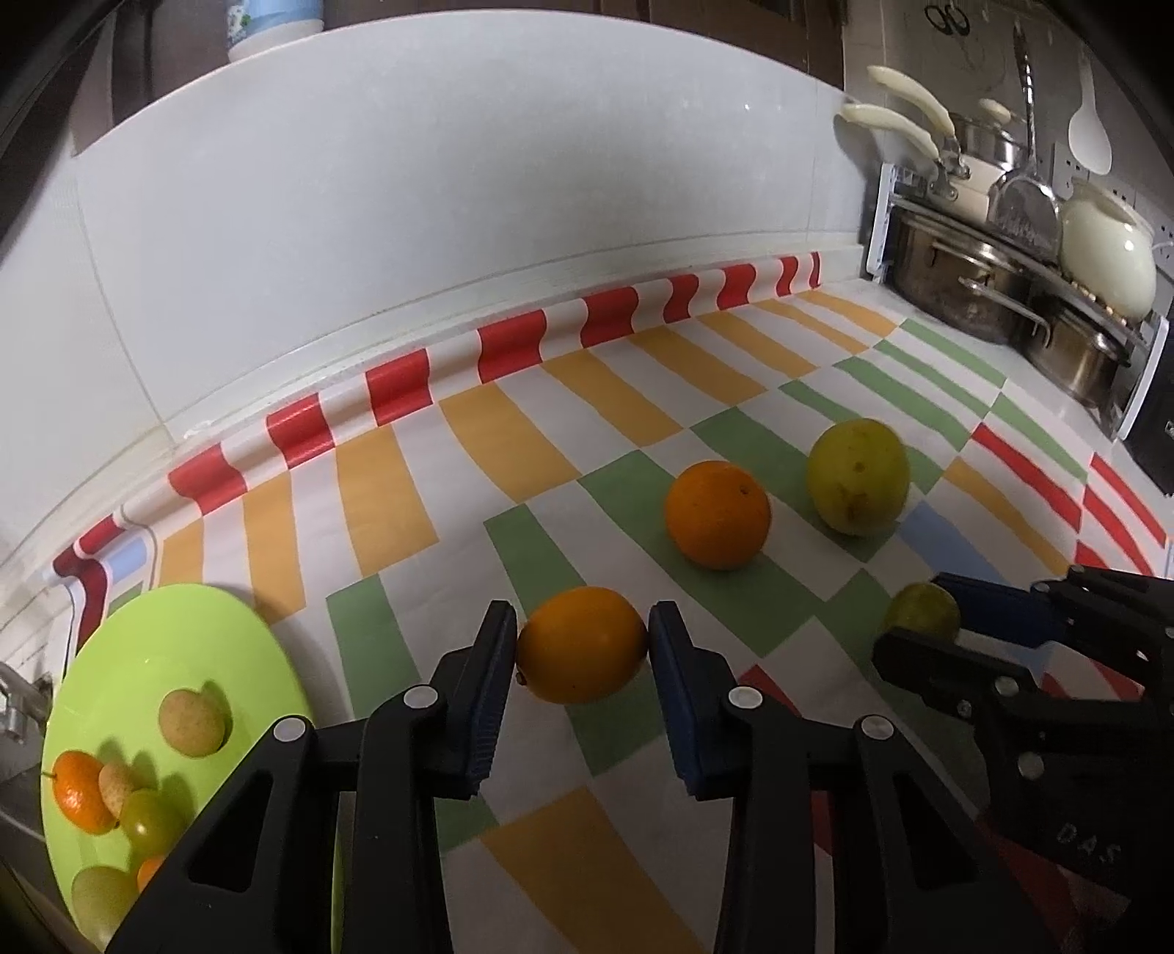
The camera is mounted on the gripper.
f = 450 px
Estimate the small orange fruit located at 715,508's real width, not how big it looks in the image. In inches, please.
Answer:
1.6 inches
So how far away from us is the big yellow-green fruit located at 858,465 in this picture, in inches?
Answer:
Roughly 5.9 inches.
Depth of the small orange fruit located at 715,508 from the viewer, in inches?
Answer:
6.0 inches.
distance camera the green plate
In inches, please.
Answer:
About 5.4 inches from the camera.
